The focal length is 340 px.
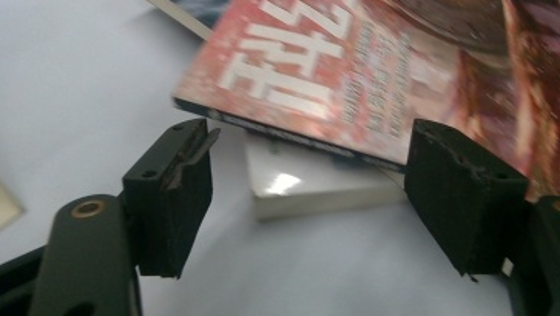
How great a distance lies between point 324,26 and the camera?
5.68 inches

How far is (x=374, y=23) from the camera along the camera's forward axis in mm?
148

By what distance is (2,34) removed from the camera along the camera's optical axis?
0.17m

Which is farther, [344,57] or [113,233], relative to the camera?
[344,57]

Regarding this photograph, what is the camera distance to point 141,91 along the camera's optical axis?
0.521 feet

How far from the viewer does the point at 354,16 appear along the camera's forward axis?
0.15 m

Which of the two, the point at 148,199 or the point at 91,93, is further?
the point at 91,93

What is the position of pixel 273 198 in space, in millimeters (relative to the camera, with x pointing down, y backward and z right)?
(14, -119, -2)

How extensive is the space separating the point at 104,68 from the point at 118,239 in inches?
5.15

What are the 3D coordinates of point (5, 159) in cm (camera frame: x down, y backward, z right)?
(0.1, -13.6, -11.0)

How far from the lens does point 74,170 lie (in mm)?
136

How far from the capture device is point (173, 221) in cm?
7.3

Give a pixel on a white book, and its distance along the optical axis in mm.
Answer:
(309, 190), 121 mm

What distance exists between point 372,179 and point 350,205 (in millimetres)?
15

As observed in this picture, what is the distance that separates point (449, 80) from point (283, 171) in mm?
80

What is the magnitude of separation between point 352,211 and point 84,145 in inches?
4.55

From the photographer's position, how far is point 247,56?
122 mm

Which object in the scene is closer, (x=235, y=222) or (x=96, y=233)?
(x=96, y=233)
